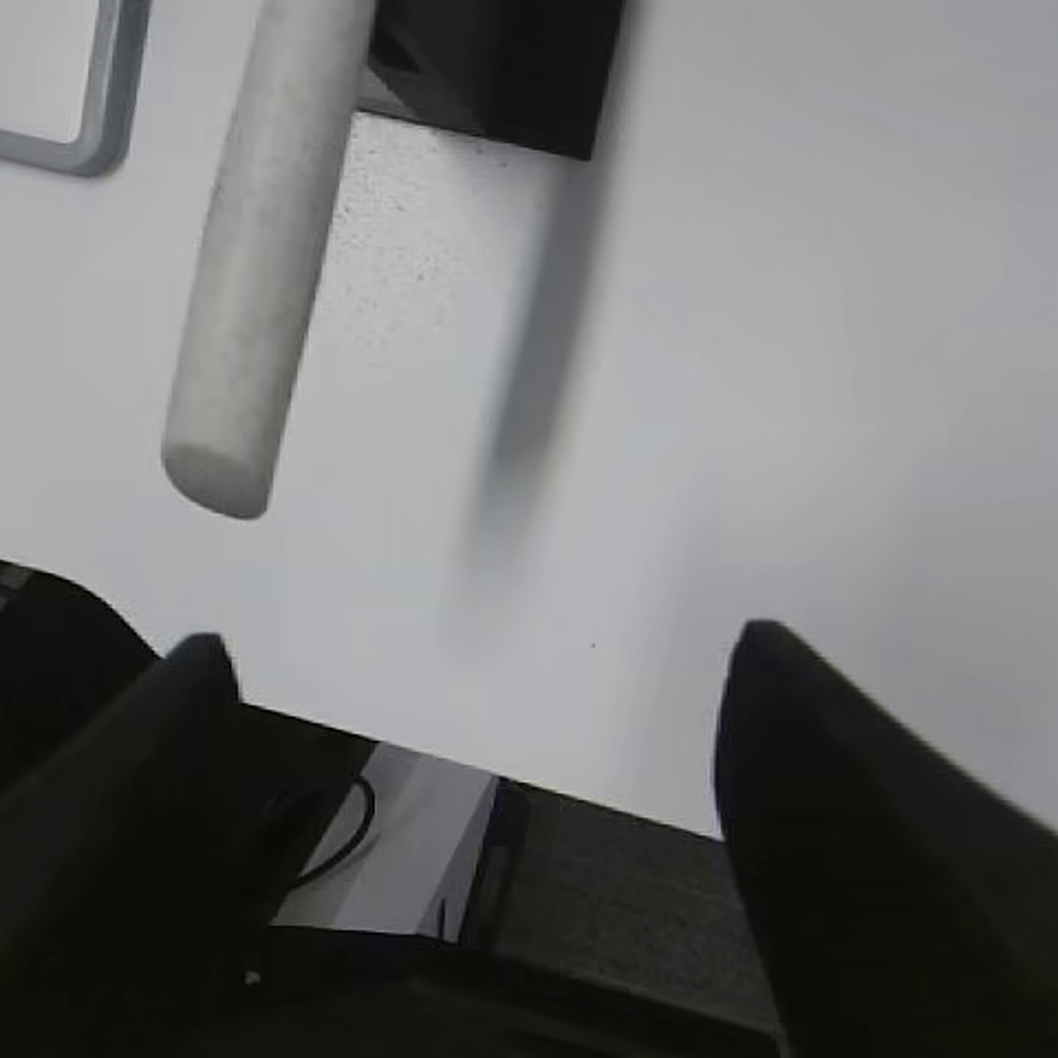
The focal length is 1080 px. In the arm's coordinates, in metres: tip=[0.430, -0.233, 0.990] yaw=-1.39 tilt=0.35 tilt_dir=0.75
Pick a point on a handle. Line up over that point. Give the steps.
Handle: at (281, 166)
Where the gripper would land: (604, 485)
Gap right in the picture ≈ -0.042 m
Gap up in the picture ≈ 0.070 m
Picture right, in the arm's axes = (cos(yaw), sin(yaw)) = (cos(-1.39), sin(-1.39)) = (0.180, -0.984)
Picture up, in the arm's axes = (-sin(yaw), cos(yaw)) = (0.984, 0.180)
Move = gap right * picture right + gap up * picture up = -0.042 * (0.180, -0.984) + 0.070 * (0.984, 0.180) = (0.061, 0.054) m
Goal = tip + move = (0.430, -0.233) + (0.061, 0.054) = (0.491, -0.179) m
Length of the move = sqrt(0.061^2 + 0.054^2) = 0.081 m
Lined up to begin with (within 0.02 m)? 0.081 >= 0.02, so no
